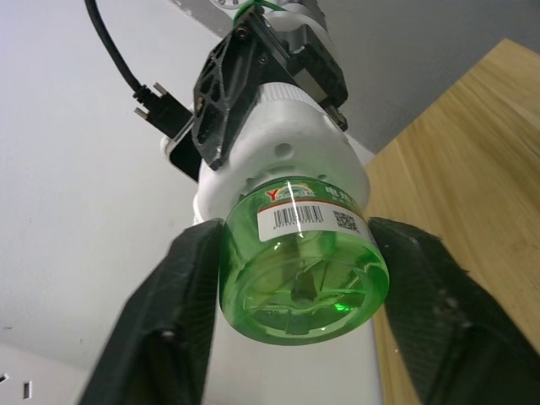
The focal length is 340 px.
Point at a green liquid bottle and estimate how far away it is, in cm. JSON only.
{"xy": [305, 272], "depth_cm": 7.8}
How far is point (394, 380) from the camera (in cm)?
33.0
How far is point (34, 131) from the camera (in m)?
0.320
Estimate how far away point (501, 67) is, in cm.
44.7
